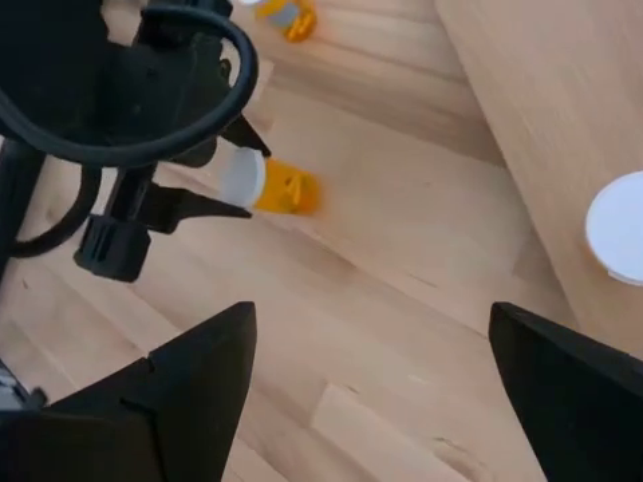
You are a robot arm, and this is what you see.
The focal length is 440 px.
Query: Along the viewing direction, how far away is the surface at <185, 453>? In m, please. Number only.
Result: 0.068
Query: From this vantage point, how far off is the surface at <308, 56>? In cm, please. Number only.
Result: 39.3
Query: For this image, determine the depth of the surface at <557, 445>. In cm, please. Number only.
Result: 7.8
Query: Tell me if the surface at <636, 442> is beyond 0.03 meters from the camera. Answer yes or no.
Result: yes
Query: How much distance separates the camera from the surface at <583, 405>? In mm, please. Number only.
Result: 71
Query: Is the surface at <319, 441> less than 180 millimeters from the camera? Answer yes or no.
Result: no
